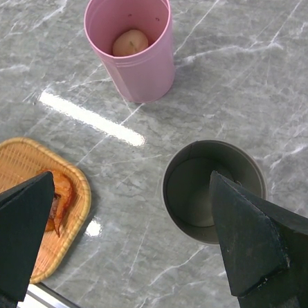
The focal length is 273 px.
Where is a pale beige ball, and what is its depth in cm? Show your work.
Location: (129, 43)
Endpoints: (112, 50), (145, 36)
Size in pixels = √((145 − 112)² + (50 − 36)²) = 36 px
Physical size ≈ 5.7 cm
Depth = focal length × physical size ÷ size in pixels = 273 × 5.7 ÷ 36 = 43.2 cm
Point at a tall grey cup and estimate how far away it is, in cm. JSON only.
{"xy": [189, 191], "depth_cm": 41.3}
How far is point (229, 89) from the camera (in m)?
0.44
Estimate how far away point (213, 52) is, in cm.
45.5
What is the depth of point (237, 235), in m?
0.11
